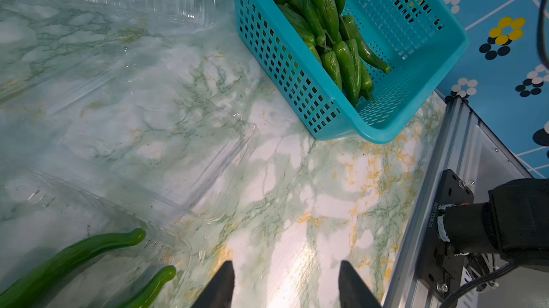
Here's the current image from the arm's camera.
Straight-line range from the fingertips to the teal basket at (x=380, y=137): 0.149m.
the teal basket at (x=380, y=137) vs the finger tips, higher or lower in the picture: Higher.
